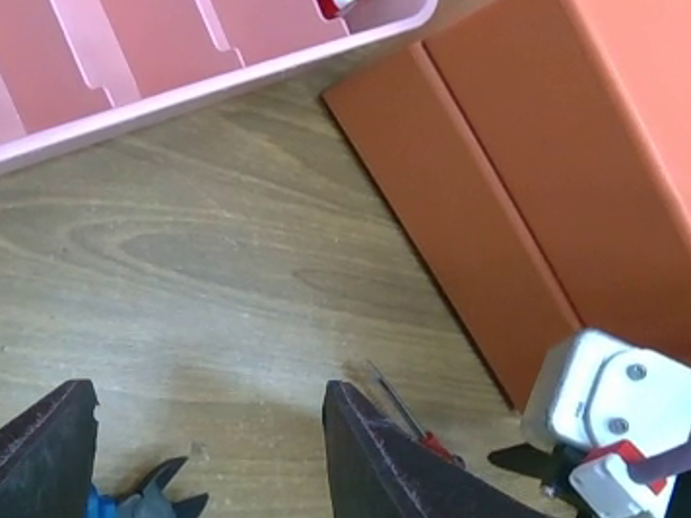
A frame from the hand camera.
**Question:** Which thirds line could the orange box located at (596,146) reach without crossing the centre of the frame: right or left?
**Answer:** Right.

**Question:** Hit the orange box located at (596,146) sideways toward the farthest side edge of the frame. Which way is that, left or right?
**Answer:** Left.

**Question:** Which side edge of the image is the blue-handled pliers located at (144,517) not close to, left or right?
**Answer:** Right.

